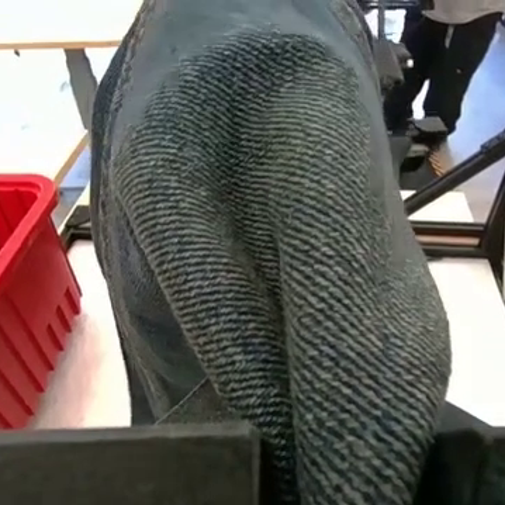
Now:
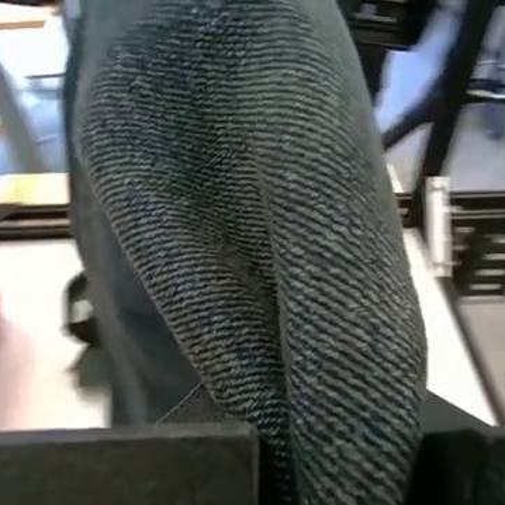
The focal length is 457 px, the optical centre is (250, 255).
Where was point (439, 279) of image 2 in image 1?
out of view
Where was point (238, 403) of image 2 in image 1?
on the gripper
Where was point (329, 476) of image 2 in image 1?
on the gripper
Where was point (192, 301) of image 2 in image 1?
moved
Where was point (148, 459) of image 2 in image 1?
on the gripper
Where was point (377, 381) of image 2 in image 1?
on the gripper
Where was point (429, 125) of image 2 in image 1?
out of view
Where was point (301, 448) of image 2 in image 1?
on the gripper
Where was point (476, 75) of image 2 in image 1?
out of view
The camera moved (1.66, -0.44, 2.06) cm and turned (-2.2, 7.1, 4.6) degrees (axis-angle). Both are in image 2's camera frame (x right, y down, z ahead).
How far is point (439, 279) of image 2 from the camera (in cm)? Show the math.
Same point in image 1: out of view, so can't triangulate
Depth: about 67.3 cm
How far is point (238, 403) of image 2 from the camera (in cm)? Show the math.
Same point in image 1: it moves with the camera, so can't triangulate
Depth: about 6.4 cm
